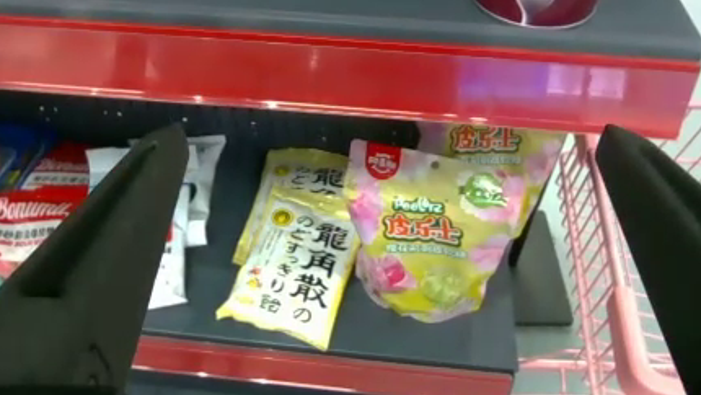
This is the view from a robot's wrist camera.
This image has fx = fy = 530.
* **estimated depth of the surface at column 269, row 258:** 63.7 cm
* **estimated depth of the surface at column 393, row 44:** 26.4 cm
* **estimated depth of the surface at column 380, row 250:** 56.7 cm
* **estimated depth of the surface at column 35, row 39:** 28.0 cm
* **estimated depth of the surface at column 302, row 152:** 75.8 cm
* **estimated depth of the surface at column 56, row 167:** 75.1 cm
